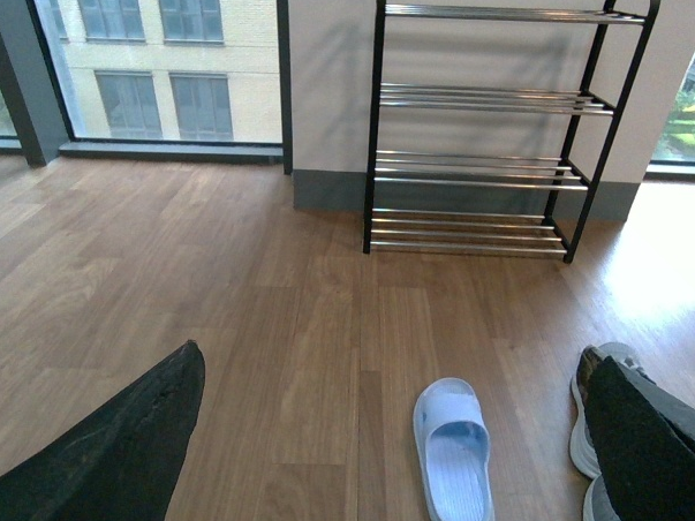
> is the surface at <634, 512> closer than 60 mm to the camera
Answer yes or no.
no
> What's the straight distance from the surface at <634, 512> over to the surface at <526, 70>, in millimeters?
~1108 mm
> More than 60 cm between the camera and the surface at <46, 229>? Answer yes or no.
yes
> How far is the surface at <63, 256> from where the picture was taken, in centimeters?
Close to 106.5 cm.
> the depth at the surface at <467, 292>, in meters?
It's 0.969 m away.
